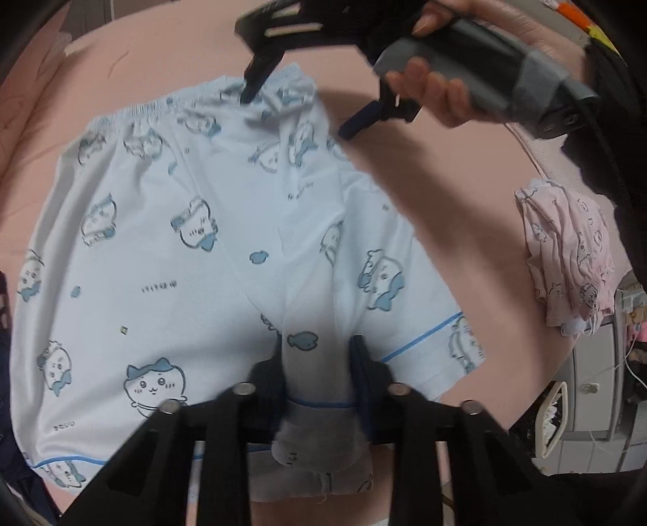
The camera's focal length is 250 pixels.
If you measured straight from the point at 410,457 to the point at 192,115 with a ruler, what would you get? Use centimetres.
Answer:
About 26.0 cm.
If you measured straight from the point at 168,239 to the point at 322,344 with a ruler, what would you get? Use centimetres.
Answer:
About 11.3 cm.
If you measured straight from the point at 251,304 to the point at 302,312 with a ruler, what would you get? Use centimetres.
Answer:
About 3.8 cm.
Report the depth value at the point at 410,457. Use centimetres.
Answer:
4.8 cm or so.
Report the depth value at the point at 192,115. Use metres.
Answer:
About 0.166 m from the camera.
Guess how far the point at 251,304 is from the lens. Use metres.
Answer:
0.132 m from the camera.
